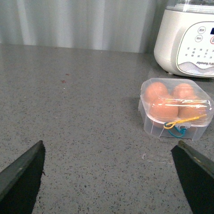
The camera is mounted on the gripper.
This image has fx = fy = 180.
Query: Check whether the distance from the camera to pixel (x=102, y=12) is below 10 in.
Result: no
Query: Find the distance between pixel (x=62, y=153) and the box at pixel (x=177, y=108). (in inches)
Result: 7.0 in
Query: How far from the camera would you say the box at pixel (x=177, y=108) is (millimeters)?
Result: 271 mm
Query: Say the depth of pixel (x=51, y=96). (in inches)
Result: 14.7 in
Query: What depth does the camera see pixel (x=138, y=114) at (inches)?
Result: 13.3 in
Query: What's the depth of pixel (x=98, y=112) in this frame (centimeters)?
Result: 33.2 cm
